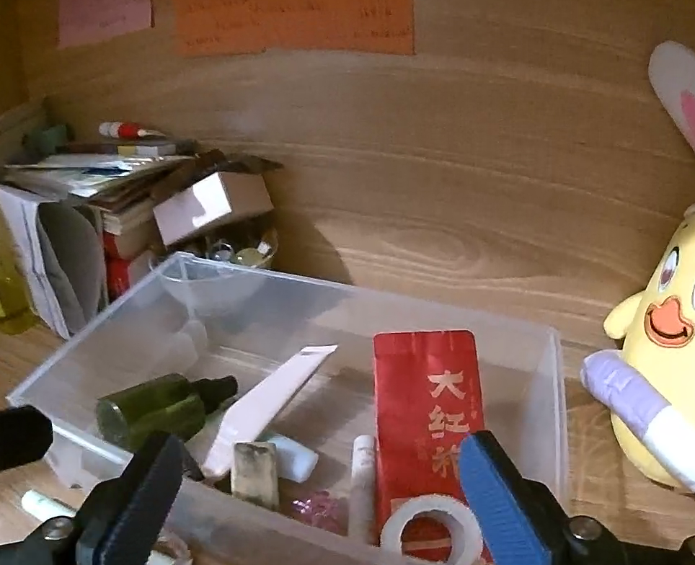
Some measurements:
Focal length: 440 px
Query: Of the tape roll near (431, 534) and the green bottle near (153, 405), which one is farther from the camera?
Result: green bottle
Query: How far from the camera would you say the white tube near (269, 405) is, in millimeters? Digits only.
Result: 246
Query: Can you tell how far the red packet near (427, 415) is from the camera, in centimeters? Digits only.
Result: 20.8
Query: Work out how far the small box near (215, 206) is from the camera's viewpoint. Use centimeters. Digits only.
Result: 32.1
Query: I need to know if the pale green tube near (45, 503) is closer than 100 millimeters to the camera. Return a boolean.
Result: False
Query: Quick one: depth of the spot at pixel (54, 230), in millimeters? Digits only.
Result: 287
